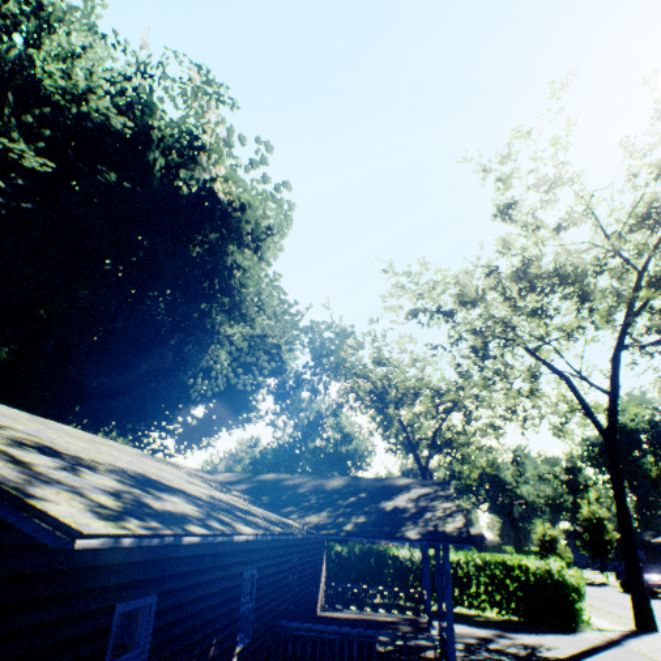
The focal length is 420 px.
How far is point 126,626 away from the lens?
1163 centimetres

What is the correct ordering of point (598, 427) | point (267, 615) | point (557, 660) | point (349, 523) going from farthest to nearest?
point (598, 427) > point (557, 660) > point (349, 523) > point (267, 615)

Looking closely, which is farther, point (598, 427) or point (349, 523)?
point (598, 427)

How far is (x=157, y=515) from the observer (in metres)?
4.36

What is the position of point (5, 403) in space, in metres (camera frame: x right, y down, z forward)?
(-15.05, 3.36, 18.35)

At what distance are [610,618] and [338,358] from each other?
66.3 feet

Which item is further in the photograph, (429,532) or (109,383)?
(109,383)

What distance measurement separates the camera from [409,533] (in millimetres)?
11582

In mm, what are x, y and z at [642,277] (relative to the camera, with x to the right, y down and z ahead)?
(16010, -2641, 22771)

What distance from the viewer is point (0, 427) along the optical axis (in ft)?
18.8

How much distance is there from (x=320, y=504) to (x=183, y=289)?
13.3 m

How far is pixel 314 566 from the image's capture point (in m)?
17.8

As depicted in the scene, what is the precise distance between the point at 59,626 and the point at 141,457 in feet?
24.9

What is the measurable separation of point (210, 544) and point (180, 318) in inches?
711

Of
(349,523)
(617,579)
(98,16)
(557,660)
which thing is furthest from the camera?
(617,579)

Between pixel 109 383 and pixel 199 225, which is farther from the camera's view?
pixel 109 383

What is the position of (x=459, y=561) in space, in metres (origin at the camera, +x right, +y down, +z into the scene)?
(6.75, 12.25, 21.68)

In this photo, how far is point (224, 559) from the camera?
824cm

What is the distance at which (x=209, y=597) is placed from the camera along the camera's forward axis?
750 centimetres

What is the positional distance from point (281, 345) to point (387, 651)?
57.3 ft

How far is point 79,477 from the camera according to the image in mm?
4573

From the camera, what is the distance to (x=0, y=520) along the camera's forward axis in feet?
11.4

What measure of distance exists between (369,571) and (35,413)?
1945cm
